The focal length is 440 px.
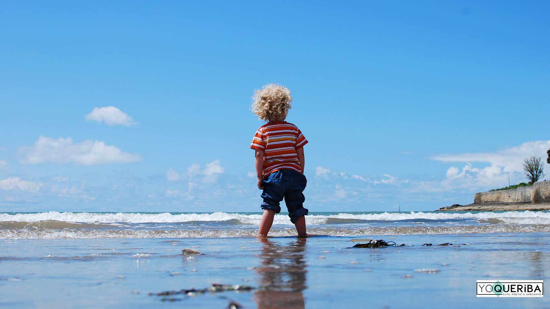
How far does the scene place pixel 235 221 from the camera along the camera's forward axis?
520 inches

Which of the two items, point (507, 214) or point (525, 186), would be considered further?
point (525, 186)

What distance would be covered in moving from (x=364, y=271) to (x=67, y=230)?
21.3 feet

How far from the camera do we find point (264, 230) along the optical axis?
17.1 feet

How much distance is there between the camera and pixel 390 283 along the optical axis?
2029mm

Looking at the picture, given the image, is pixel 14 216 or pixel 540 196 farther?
pixel 540 196

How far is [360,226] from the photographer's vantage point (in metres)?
10.1

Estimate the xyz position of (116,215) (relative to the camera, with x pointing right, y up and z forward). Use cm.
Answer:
(-535, -207, 1480)

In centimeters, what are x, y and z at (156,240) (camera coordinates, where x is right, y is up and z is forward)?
(-144, -105, 536)

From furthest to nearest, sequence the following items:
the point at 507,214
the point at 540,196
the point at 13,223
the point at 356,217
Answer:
the point at 540,196 > the point at 507,214 > the point at 356,217 > the point at 13,223

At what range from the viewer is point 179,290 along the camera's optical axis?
1.87 metres

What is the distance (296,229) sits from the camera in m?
7.38

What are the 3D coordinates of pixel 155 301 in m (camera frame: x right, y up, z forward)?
(-0.45, -0.56, 1.67)

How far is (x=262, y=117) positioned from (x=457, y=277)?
3441mm

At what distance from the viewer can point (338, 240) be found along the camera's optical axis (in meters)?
4.87

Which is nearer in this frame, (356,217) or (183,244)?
(183,244)

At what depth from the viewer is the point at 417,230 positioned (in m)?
7.35

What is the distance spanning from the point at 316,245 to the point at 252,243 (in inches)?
30.0

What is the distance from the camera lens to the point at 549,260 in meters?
2.84

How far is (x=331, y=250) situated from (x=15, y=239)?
437cm

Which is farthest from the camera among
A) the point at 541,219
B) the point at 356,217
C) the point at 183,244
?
the point at 356,217

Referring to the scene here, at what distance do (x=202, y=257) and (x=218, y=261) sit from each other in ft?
1.02

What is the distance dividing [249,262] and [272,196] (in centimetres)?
229
